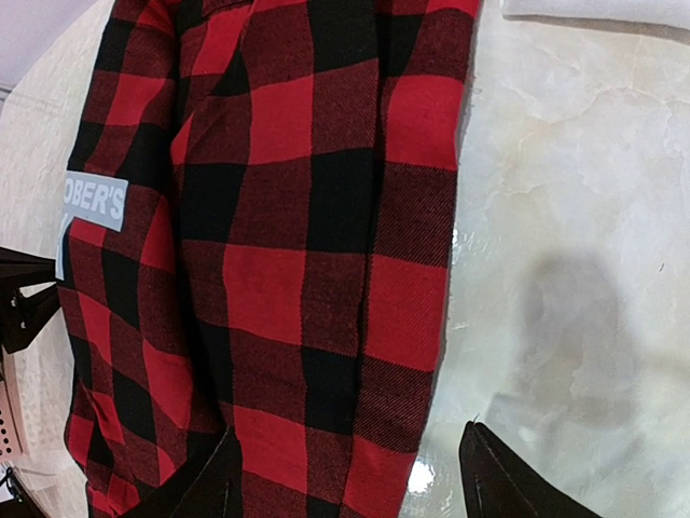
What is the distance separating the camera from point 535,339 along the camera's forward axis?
0.399 feet

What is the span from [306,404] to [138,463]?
13.9cm

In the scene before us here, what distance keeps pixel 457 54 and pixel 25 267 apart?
11.60 inches

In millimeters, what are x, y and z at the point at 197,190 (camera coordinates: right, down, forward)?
(-73, -33, 168)

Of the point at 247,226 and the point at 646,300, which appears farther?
the point at 247,226

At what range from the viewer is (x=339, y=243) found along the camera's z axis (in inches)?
5.44

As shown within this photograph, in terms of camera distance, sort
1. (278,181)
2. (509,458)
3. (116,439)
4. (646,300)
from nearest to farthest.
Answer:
1. (509,458)
2. (646,300)
3. (278,181)
4. (116,439)

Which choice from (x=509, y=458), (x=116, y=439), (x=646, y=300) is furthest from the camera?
(x=116, y=439)

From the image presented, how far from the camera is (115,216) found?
0.167m

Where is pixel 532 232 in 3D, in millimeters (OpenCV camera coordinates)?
(68, -9, 124)

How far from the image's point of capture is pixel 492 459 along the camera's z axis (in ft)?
0.233

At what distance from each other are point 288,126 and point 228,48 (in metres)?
0.072

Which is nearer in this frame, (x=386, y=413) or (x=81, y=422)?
(x=386, y=413)

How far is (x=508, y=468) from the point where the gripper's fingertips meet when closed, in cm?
4.4

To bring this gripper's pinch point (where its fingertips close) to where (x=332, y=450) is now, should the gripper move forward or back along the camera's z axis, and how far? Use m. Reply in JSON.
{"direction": "forward", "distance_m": 0.048}

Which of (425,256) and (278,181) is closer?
(425,256)

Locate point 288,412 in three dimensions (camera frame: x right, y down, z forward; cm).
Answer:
(-2.5, 6.8, 15.0)

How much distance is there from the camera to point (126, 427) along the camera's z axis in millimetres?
183

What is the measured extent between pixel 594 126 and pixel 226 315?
0.174 metres

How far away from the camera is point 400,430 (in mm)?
131

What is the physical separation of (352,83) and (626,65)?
0.387 feet

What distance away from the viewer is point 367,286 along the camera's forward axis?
13.5 cm

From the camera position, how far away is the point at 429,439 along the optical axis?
13.5 cm

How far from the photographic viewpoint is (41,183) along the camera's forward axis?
30.2cm

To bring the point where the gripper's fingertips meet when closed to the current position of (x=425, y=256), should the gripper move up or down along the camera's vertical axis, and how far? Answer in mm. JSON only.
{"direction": "up", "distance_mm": 53}

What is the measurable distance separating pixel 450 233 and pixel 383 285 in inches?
1.21

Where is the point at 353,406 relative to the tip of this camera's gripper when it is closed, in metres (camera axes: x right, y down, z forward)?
(0.001, 0.006, 0.045)
